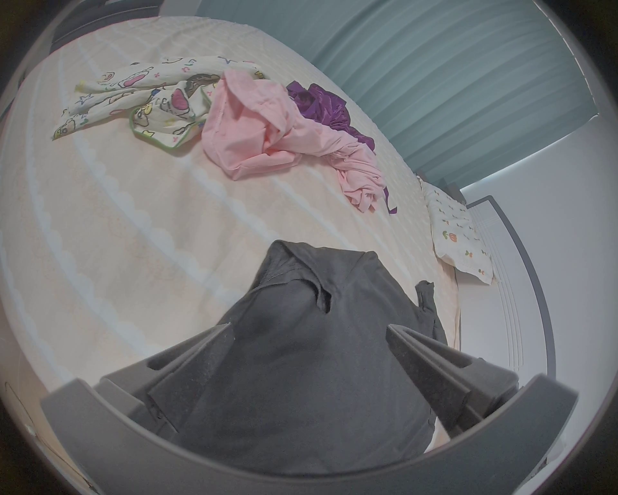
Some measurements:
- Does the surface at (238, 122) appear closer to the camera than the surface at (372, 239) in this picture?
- Yep.
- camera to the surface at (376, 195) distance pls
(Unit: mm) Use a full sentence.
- The surface at (376, 195) sits 315 mm from the camera.
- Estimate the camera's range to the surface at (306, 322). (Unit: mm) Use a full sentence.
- The range from the camera to the surface at (306, 322) is 170 mm.
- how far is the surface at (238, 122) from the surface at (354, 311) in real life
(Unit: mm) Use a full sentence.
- The direct distance between the surface at (354, 311) and the surface at (238, 122) works out to 277 mm.
